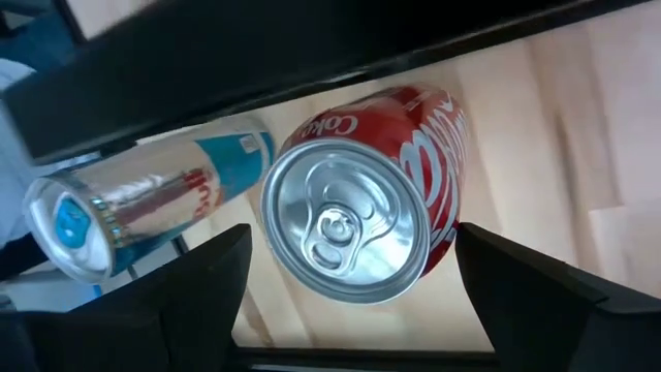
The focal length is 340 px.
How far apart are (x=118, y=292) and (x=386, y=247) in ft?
0.196

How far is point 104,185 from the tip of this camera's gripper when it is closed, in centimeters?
11.6

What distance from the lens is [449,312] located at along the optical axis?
9.26 inches

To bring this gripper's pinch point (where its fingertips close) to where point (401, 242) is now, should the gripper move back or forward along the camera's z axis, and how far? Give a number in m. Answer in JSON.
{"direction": "back", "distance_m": 0.023}

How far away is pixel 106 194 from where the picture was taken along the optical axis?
14.3cm

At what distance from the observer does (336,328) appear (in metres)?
0.285

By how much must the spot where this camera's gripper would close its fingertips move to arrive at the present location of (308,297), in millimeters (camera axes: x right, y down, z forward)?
(-29, 78, 176)

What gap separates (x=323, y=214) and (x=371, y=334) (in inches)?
8.57

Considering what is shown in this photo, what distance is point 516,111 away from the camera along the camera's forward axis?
0.175 meters

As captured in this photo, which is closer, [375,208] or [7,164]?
[375,208]

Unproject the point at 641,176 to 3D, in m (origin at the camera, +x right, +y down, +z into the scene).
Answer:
(0.154, -0.004, 0.164)

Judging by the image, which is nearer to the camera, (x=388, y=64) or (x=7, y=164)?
(x=388, y=64)

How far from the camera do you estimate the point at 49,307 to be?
0.751 metres

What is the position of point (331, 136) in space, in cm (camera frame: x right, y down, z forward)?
(0.0, -1.2, 8.7)

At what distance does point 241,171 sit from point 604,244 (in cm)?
21.1

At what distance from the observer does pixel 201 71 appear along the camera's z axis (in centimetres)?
24.4

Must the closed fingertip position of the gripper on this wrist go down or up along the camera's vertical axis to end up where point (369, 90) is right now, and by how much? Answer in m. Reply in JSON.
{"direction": "up", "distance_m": 0.075}

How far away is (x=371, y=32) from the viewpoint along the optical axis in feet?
0.617

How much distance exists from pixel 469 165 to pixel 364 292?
134 millimetres

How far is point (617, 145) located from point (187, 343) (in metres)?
0.202

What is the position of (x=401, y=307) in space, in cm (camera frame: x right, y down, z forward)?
(5.3, 9.2, 25.0)

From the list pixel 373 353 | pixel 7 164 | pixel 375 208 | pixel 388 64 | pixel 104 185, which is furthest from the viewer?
pixel 7 164

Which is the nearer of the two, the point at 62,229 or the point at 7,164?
the point at 62,229

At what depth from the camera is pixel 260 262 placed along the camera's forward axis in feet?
0.966

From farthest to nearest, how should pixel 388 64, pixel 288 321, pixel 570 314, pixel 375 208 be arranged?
pixel 288 321 → pixel 388 64 → pixel 375 208 → pixel 570 314

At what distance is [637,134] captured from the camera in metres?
0.158

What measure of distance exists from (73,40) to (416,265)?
1.168 ft
